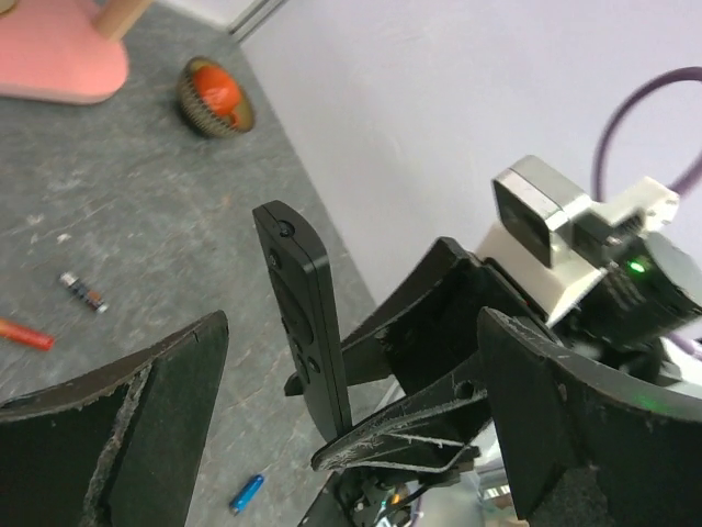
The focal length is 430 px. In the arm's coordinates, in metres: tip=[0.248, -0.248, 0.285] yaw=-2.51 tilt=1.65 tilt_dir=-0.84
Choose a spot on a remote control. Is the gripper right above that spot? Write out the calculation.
Remote control: pixel (293, 247)
Going straight down, the gripper lands at: (327, 333)
Offset right in the image ≈ -0.034 m
Offset up in the image ≈ 0.003 m
Image right, in the arm's axes = (cos(yaw), sin(yaw)) = (cos(-2.51), sin(-2.51)) = (-0.807, -0.590)
Image up, in the arm's axes = (-sin(yaw), cos(yaw)) = (0.590, -0.807)
Move = offset right × image right + offset up × image up = -0.034 × (-0.807, -0.590) + 0.003 × (0.590, -0.807) = (0.029, 0.018) m
Goal = tip + move = (0.248, -0.248) + (0.029, 0.018) = (0.277, -0.230) m
Distance to move = √(0.029² + 0.018²) = 0.034 m
Lined up (within 0.02 m)? 0.034 ≥ 0.02, so no
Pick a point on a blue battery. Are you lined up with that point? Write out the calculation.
Blue battery: pixel (247, 493)
Going straight down, the gripper lands at: (327, 333)
Offset right in the image ≈ 0.186 m (measured in the arm's xy plane; from this camera angle, the point appears left of the landing spot)
Offset up in the image ≈ 0.054 m (measured in the arm's xy plane; from this camera angle, the point appears below the landing spot)
Image right, in the arm's axes = (cos(yaw), sin(yaw)) = (cos(-2.51), sin(-2.51)) = (-0.807, -0.590)
Image up, in the arm's axes = (-sin(yaw), cos(yaw)) = (0.590, -0.807)
Move = offset right × image right + offset up × image up = 0.186 × (-0.807, -0.590) + 0.054 × (0.590, -0.807) = (-0.118, -0.153) m
Goal = tip + move = (0.248, -0.248) + (-0.118, -0.153) = (0.130, -0.401) m
Distance to move = √((-0.118)² + (-0.153)²) = 0.193 m
Lined up (within 0.02 m)? 0.193 ≥ 0.02, so no
